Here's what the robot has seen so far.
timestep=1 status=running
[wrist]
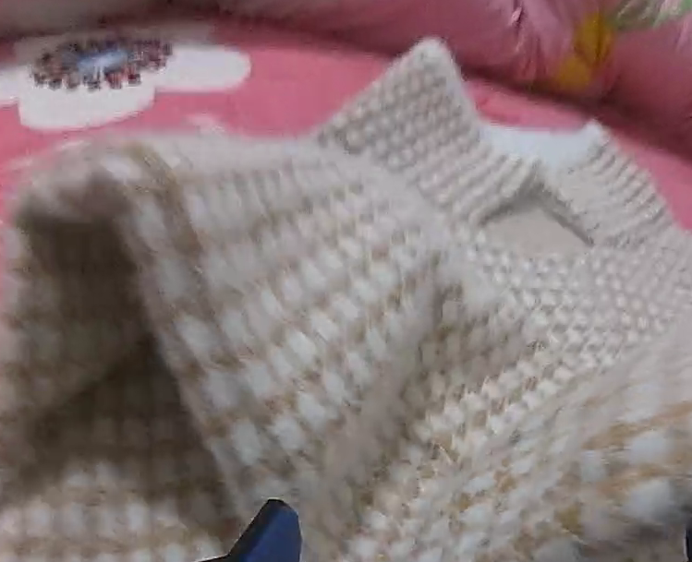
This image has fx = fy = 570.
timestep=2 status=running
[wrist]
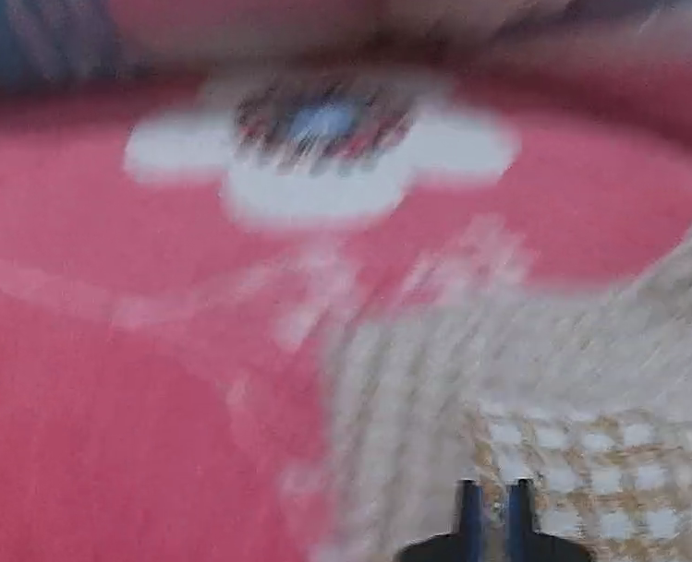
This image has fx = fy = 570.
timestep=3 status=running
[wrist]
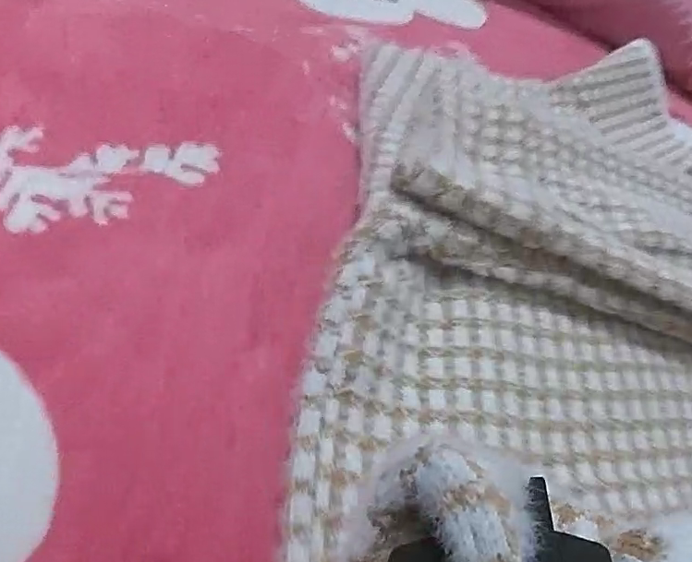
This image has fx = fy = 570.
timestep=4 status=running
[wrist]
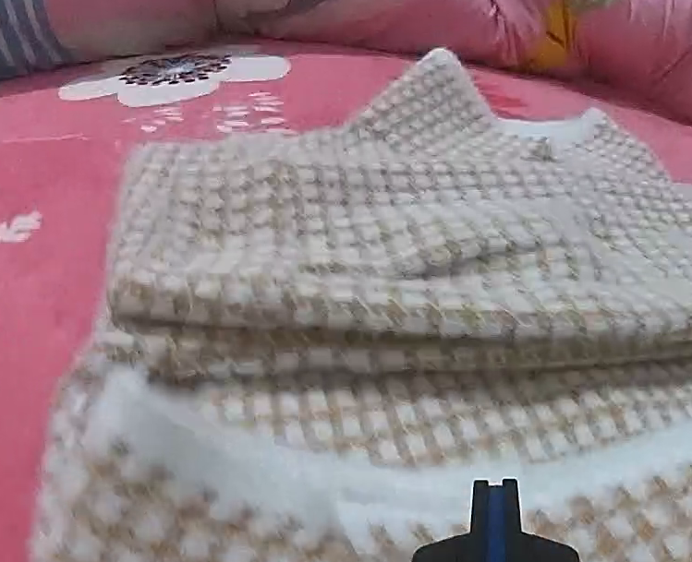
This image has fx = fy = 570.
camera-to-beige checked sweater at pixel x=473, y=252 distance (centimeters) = 23.6
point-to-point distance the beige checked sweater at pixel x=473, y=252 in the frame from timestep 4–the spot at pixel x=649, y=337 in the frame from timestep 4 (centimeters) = 8.2
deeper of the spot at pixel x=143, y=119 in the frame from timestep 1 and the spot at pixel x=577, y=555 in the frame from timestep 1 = spot at pixel x=143, y=119 in the frame from timestep 1
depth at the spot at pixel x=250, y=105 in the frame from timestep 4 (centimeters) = 48.6
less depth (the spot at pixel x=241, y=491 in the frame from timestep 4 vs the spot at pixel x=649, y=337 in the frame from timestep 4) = spot at pixel x=241, y=491 in the frame from timestep 4
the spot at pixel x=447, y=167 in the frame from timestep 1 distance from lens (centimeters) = 31.6
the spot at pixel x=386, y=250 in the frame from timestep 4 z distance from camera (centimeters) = 24.2
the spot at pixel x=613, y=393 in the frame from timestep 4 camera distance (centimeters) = 20.3
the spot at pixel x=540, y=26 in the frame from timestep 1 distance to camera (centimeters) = 48.7
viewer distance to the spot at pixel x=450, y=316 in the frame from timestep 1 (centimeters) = 18.5
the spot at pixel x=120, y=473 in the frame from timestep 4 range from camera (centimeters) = 14.0
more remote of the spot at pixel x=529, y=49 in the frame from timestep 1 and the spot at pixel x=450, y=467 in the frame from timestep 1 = spot at pixel x=529, y=49 in the frame from timestep 1
